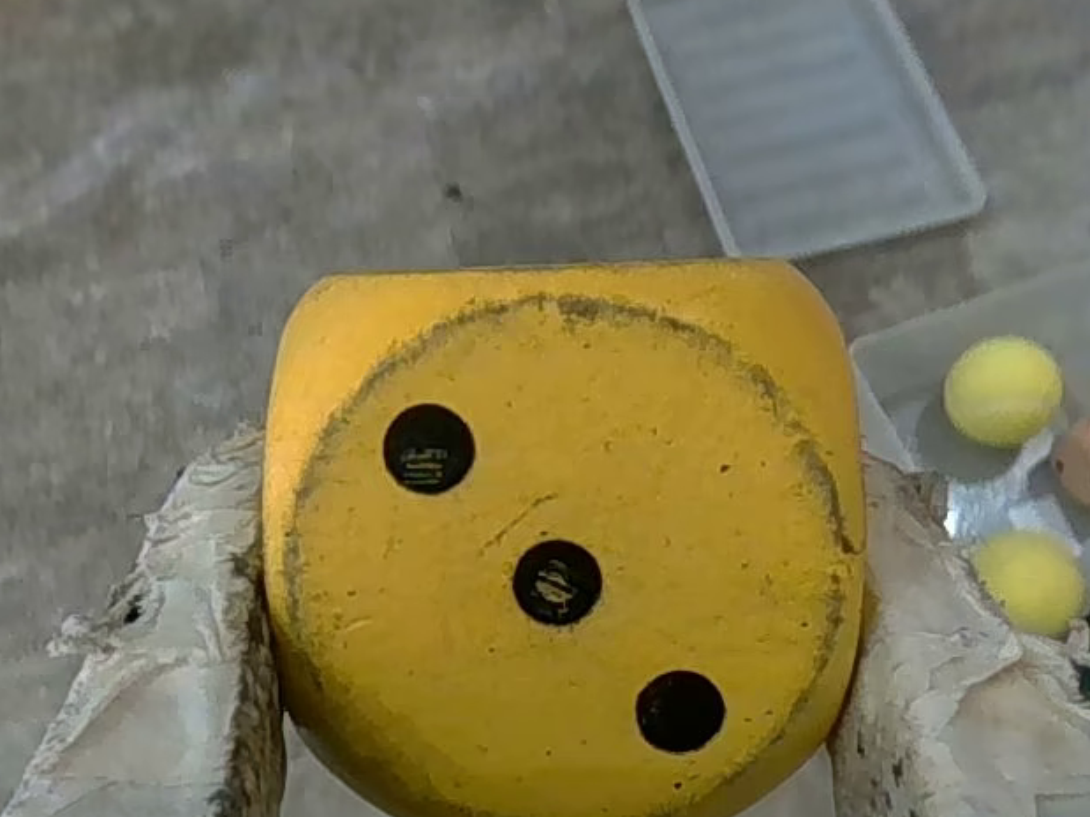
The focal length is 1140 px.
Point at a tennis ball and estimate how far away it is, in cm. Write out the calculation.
Position in the image: (1004, 381)
Edges: (977, 441), (1027, 340)
Size in pixels = √((1027 − 977)² + (441 − 340)²) = 113 px
True size ≈ 6.4 cm
Depth = focal length × true size ÷ size in pixels = 1140 × 6.4 ÷ 113 = 64.6 cm
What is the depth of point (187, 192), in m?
0.837
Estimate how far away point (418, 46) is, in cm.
86.7
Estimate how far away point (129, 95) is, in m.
0.877
